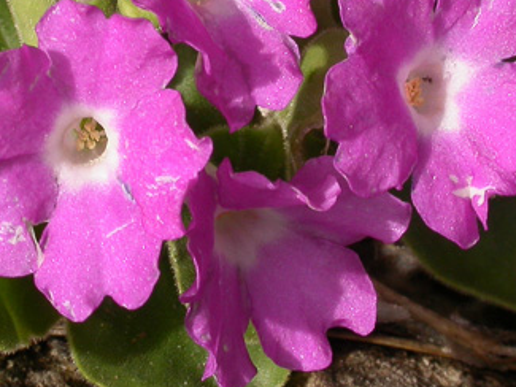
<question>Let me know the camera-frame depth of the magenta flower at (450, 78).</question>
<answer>0.122 m.</answer>
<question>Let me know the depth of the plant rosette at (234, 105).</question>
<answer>0.114 m.</answer>
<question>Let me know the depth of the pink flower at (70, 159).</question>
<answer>0.117 m.</answer>
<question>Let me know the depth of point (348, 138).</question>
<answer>0.112 m.</answer>
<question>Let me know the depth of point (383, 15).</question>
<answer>0.115 m.</answer>
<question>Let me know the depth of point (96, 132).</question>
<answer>0.118 m.</answer>
